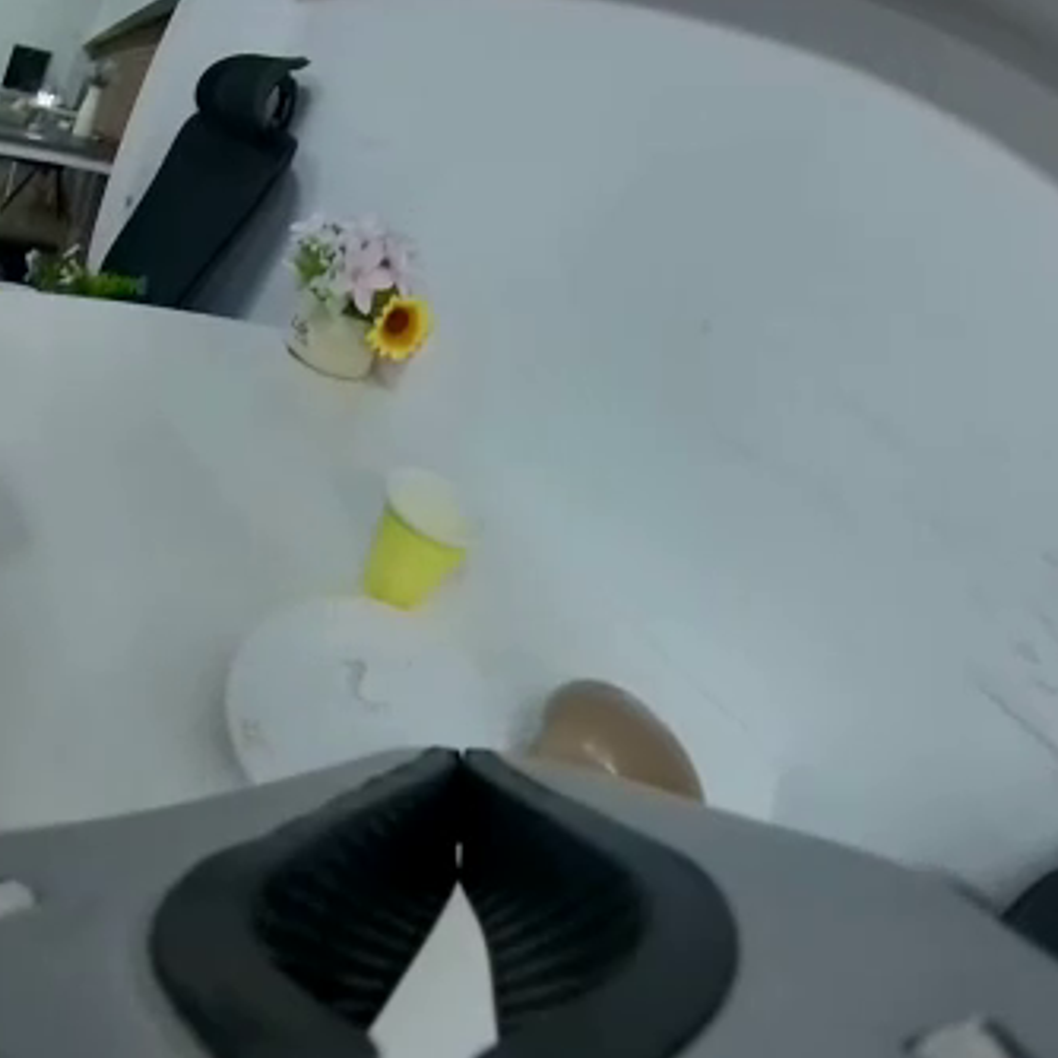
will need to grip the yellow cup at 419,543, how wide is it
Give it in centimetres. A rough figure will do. 5 centimetres
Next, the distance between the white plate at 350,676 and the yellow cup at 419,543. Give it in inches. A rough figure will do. 3 inches
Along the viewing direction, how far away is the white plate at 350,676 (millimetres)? 257 millimetres
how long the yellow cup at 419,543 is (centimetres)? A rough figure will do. 9 centimetres
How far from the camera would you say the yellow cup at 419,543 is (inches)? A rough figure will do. 11 inches
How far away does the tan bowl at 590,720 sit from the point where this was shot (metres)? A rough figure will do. 0.29 metres
